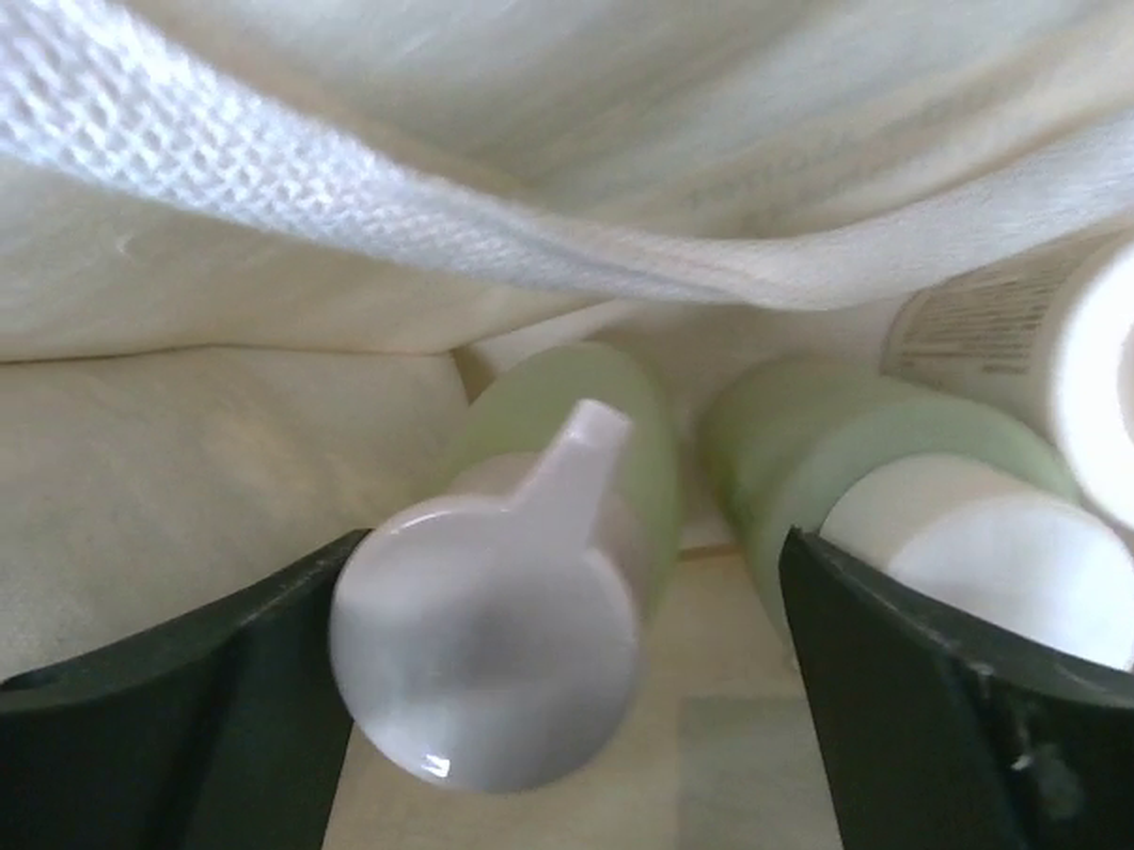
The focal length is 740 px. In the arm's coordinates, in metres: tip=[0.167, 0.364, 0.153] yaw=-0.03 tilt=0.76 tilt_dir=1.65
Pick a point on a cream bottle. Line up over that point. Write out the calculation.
Cream bottle: pixel (1110, 346)
Going straight down, the gripper lands at: (580, 548)
Gap right in the picture ~ 0.097 m
Gap up in the picture ~ 0.040 m
Picture right, in the arm's axes = (cos(yaw), sin(yaw)) = (cos(-0.03), sin(-0.03)) = (1.000, -0.030)
Picture up, in the arm's axes = (-sin(yaw), cos(yaw)) = (0.030, 1.000)
Move = gap right * picture right + gap up * picture up = 0.097 * (1.000, -0.030) + 0.040 * (0.030, 1.000) = (0.098, 0.037) m
New position = tip + move = (0.167, 0.364) + (0.098, 0.037) = (0.265, 0.401) m
Length of the move = sqrt(0.098**2 + 0.037**2) = 0.105 m
Already lined up (within 0.02 m)? 0.105 >= 0.02, so no
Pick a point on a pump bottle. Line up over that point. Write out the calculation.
Pump bottle: pixel (493, 659)
Going straight down, the gripper lands at: (580, 548)
Gap right in the picture ~ -0.006 m
Gap up in the picture ~ -0.003 m
Picture right, in the arm's axes = (cos(yaw), sin(yaw)) = (cos(-0.03), sin(-0.03)) = (1.000, -0.030)
Picture up, in the arm's axes = (-sin(yaw), cos(yaw)) = (0.030, 1.000)
Move = gap right * picture right + gap up * picture up = -0.006 * (1.000, -0.030) + (-0.003) * (0.030, 1.000) = (-0.006, -0.003) m
New position = tip + move = (0.167, 0.364) + (-0.006, -0.003) = (0.161, 0.361) m
Length of the move = sqrt((-0.006)**2 + (-0.003)**2) = 0.007 m
Already lined up (within 0.02 m)? 0.007 < 0.02, so yes
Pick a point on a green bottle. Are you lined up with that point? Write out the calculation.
Green bottle: pixel (978, 566)
Going straight down, the gripper lands at: (580, 548)
Gap right in the picture ~ 0.064 m
Gap up in the picture ~ 0.007 m, after correcting for the viewing angle (in raw pixels, the point is below the landing spot)
Picture right, in the arm's axes = (cos(yaw), sin(yaw)) = (cos(-0.03), sin(-0.03)) = (1.000, -0.030)
Picture up, in the arm's axes = (-sin(yaw), cos(yaw)) = (0.030, 1.000)
Move = gap right * picture right + gap up * picture up = 0.064 * (1.000, -0.030) + 0.007 * (0.030, 1.000) = (0.064, 0.005) m
New position = tip + move = (0.167, 0.364) + (0.064, 0.005) = (0.231, 0.369) m
Length of the move = sqrt(0.064**2 + 0.005**2) = 0.064 m
Lined up (within 0.02 m)? 0.064 >= 0.02, so no
